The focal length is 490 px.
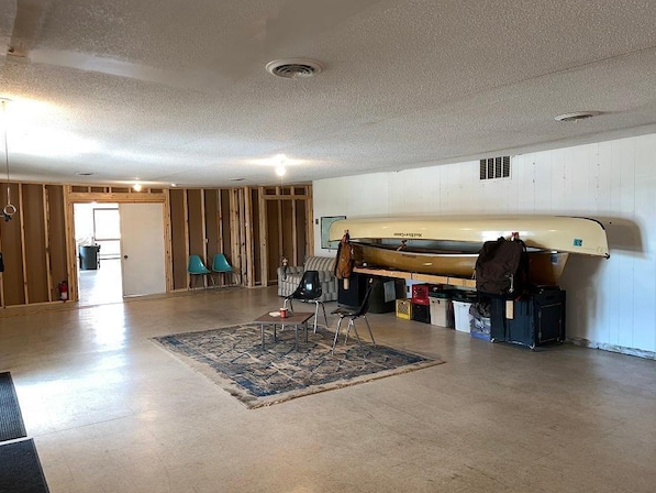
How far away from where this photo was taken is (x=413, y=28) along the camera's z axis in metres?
2.07

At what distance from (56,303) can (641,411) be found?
940 centimetres

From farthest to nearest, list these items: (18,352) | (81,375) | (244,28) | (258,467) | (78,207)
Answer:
1. (78,207)
2. (18,352)
3. (81,375)
4. (258,467)
5. (244,28)

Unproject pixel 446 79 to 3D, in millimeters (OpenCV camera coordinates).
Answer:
(686, -964, 2871)

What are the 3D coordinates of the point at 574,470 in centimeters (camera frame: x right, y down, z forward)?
(145, 132, 295)

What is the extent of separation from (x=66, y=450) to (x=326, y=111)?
296 centimetres

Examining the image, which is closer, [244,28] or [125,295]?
[244,28]

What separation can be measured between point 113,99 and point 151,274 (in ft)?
26.2

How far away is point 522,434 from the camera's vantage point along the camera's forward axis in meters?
3.44

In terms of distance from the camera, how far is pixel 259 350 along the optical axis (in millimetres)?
5639

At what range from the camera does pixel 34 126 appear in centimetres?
391

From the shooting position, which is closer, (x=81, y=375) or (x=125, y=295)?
(x=81, y=375)

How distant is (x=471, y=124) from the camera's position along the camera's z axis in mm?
4222

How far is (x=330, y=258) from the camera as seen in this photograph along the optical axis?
9.48 m

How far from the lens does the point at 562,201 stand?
230 inches

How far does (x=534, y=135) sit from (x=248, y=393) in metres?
3.63

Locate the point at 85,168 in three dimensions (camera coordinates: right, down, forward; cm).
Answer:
(-340, -108, 685)

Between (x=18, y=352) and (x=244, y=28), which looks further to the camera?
(x=18, y=352)

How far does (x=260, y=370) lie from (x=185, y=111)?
8.60 ft

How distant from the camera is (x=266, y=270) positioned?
11.1 meters

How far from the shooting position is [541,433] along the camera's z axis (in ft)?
11.3

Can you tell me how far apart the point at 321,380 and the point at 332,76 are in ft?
9.37

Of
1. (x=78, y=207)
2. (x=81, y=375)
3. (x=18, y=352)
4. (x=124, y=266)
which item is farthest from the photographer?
(x=78, y=207)
